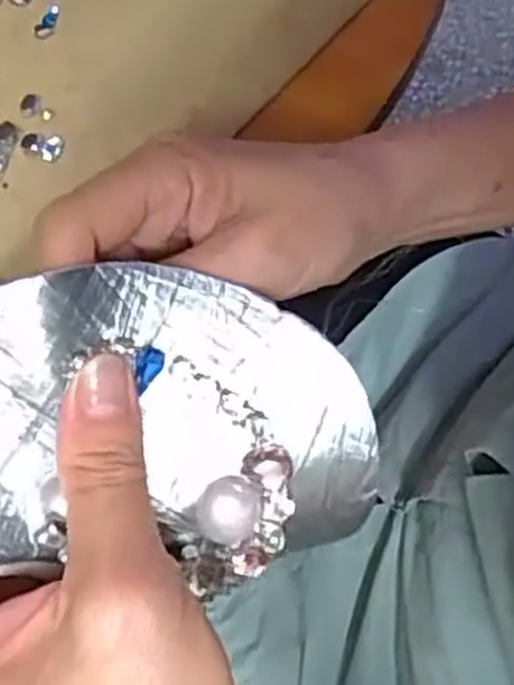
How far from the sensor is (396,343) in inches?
19.50

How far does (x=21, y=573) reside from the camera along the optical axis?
209mm

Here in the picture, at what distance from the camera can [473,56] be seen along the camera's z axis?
127.0cm

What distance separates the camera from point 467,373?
462mm

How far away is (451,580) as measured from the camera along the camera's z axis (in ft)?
1.217

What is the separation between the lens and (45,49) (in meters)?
0.435

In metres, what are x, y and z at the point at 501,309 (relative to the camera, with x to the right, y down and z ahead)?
(0.142, -0.021, 0.490)

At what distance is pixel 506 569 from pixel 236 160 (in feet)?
0.605

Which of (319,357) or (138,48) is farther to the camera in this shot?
(138,48)

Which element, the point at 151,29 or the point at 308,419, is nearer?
the point at 308,419

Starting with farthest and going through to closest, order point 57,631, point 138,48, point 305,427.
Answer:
point 138,48 > point 305,427 > point 57,631

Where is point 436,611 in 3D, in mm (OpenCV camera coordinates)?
(74, 109, 373)

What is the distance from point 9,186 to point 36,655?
0.274 metres

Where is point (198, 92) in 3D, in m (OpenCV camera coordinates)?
(-0.031, -0.135, 0.429)

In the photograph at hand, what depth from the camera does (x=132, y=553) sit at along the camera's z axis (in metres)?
0.184

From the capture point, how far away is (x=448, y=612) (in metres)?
0.367

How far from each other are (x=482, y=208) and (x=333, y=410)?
114 millimetres

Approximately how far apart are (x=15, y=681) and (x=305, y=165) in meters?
0.151

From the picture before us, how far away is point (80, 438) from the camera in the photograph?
0.659ft

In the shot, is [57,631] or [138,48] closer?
[57,631]

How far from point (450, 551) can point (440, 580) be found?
1.3cm

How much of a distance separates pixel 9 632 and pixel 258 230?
0.113 metres

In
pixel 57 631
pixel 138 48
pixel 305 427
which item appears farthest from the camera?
pixel 138 48
